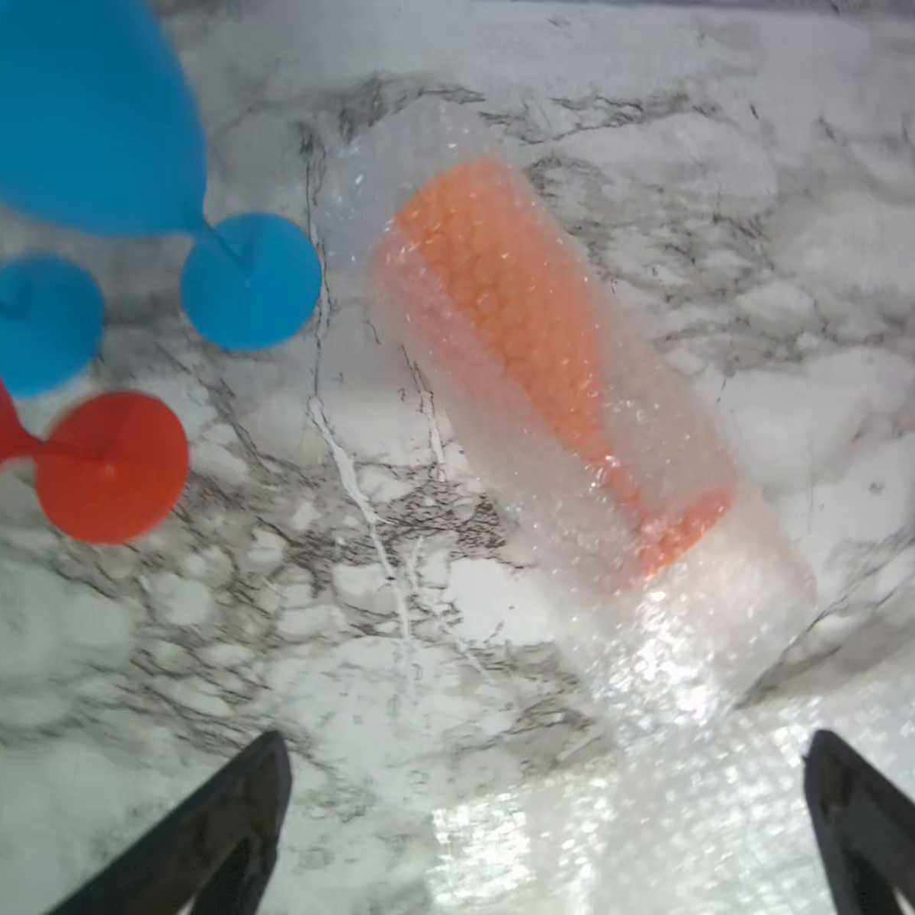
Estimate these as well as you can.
The straight-line distance between the gripper tips and the bubble wrap at x=598, y=455 is 11.5 centimeters.
